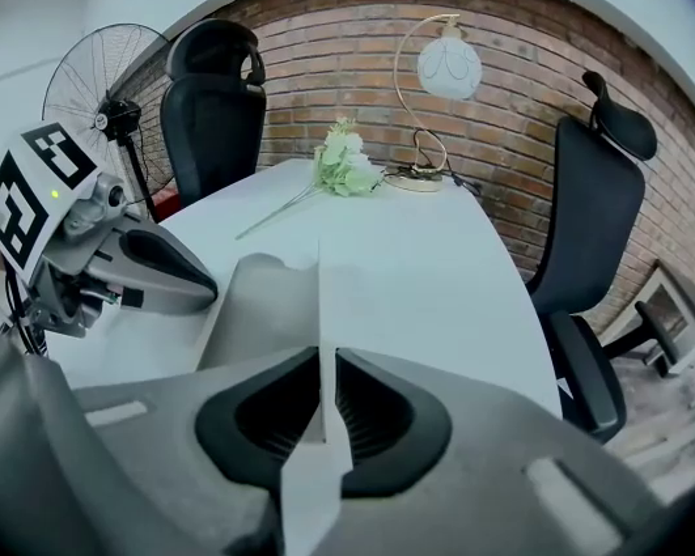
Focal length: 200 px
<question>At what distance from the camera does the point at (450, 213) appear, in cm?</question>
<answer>34.2</answer>
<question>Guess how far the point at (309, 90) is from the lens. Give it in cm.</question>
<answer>49.6</answer>
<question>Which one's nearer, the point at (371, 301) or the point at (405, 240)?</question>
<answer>point at (371, 301)</answer>
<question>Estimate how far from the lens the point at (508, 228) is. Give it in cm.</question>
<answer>61.5</answer>
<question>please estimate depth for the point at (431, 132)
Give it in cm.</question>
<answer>36.9</answer>
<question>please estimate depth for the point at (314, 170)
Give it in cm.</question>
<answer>37.3</answer>
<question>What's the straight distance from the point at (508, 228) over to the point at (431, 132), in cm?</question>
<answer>49.4</answer>
